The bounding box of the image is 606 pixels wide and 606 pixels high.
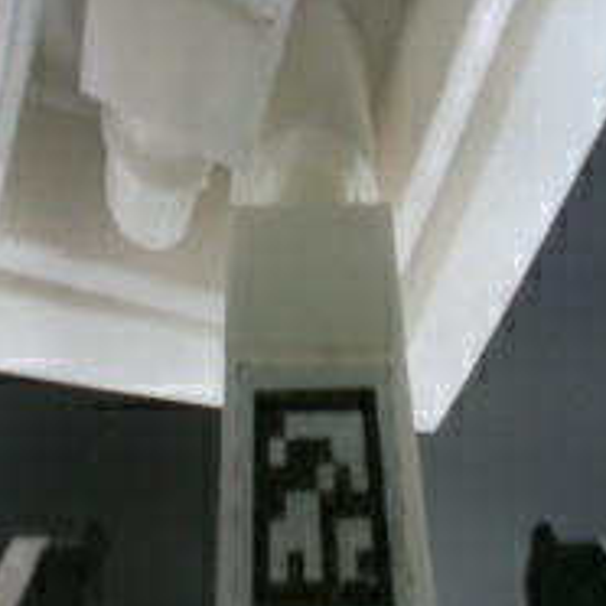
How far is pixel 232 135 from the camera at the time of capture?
0.092 meters

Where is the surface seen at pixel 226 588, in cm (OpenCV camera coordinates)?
(-1.0, 2.1, 6.6)

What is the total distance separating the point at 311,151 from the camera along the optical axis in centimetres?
10.0

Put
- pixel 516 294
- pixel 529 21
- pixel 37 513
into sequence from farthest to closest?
pixel 37 513 → pixel 516 294 → pixel 529 21

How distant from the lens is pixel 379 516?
2.80 inches

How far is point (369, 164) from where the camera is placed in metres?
0.105

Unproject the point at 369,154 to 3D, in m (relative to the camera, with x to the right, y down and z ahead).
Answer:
(0.014, -0.017, 0.106)

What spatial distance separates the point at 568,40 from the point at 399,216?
36 mm

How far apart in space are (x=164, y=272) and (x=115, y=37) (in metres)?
0.042

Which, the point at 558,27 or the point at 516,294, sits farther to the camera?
the point at 516,294

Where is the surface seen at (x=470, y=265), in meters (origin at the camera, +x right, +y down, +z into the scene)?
(0.038, -0.005, 0.119)

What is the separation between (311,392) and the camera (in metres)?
0.078

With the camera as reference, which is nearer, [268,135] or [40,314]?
[268,135]

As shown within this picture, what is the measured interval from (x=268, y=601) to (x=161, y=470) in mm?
160

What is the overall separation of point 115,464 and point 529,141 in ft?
0.579

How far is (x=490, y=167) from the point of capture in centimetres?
10.6

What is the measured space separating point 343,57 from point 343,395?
0.154 ft

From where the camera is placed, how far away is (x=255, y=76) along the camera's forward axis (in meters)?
0.087

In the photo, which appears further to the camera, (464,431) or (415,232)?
(464,431)

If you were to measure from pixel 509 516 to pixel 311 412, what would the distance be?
203 mm

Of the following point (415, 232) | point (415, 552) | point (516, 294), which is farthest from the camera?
point (516, 294)

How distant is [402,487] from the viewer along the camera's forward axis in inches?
2.81

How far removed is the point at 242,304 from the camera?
7.7 centimetres
